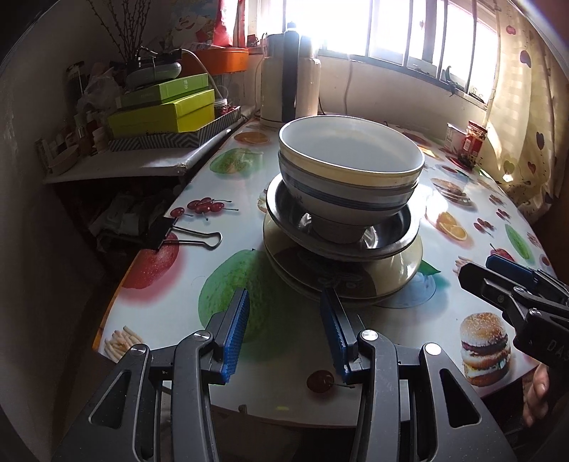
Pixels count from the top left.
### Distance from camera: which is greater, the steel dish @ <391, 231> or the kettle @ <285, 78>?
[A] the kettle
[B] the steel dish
A

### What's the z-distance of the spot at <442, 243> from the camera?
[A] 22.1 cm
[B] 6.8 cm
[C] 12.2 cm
A

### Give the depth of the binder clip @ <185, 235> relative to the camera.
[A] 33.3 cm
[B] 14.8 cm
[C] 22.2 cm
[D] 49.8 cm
C

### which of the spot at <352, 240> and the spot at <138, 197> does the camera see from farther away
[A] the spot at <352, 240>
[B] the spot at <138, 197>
B

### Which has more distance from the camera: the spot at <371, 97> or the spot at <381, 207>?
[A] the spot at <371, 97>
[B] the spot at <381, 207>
A

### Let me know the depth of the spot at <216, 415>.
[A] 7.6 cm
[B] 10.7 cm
B

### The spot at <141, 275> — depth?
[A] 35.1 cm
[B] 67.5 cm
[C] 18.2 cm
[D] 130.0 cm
C

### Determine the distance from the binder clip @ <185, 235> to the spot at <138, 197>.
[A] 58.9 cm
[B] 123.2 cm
A

